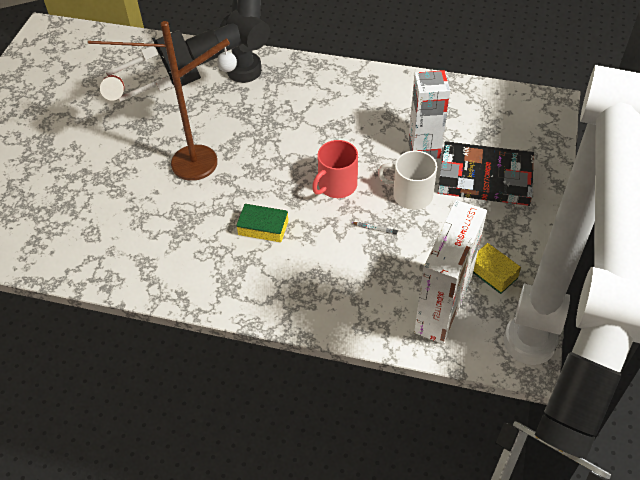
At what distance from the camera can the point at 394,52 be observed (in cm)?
325.9

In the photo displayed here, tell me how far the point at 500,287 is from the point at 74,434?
137.0 centimetres

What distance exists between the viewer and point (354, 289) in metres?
1.556

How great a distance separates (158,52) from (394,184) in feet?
1.885

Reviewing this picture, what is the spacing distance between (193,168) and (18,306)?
111.4 cm

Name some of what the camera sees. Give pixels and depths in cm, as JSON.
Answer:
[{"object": "bottle", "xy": [112, 87], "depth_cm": 163.4}, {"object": "mug", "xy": [337, 178], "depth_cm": 165.0}]

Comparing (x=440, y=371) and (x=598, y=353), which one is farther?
(x=440, y=371)

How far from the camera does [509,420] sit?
7.414ft

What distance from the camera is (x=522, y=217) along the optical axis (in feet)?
5.437

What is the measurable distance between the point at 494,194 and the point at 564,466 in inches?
22.68

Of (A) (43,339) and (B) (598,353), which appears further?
(A) (43,339)

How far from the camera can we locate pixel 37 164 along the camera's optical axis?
1.781 m

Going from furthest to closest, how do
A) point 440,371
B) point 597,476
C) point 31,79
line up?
point 31,79, point 440,371, point 597,476

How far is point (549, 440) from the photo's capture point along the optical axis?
2.888 ft

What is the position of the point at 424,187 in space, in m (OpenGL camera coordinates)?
(0.216, 0.108, -1.624)

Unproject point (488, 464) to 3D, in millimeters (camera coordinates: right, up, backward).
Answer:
(467, -623, -2182)

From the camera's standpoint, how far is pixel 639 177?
937 millimetres

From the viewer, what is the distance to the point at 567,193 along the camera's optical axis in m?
1.135
